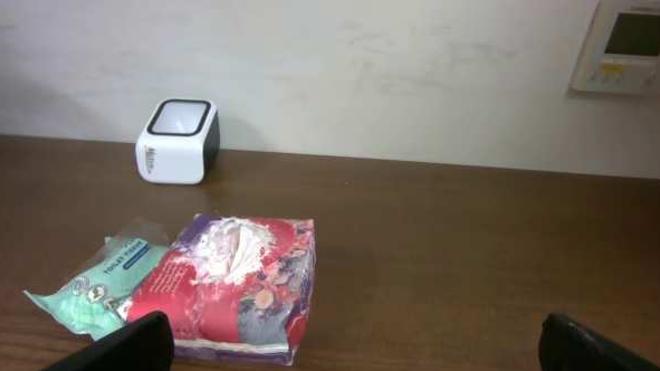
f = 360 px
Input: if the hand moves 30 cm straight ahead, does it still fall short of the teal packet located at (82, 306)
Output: No
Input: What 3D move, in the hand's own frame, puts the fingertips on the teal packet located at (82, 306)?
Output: Left: 195 mm, down: 107 mm and forward: 130 mm
